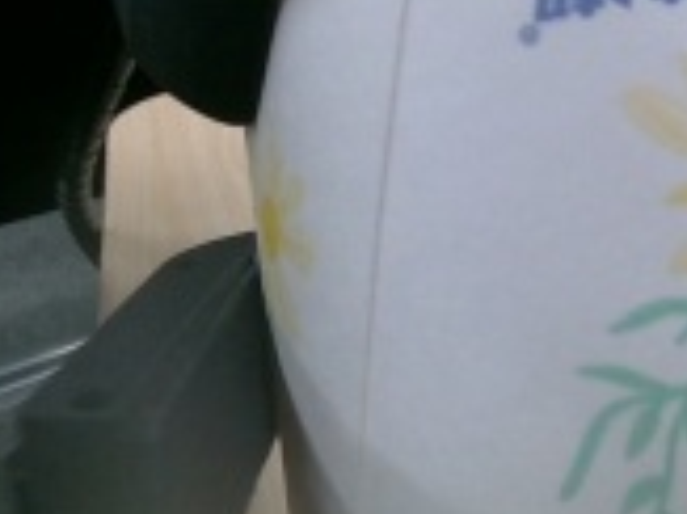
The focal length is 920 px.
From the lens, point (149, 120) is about 46.0 cm away.
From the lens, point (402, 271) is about 6.1 cm away.
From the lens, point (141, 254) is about 37.1 cm away.
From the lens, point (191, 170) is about 41.2 cm away.
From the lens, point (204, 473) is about 8.9 cm away.
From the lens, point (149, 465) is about 8.0 cm away.
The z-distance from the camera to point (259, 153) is 7.4 cm.
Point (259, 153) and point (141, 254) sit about 30.6 cm from each other.
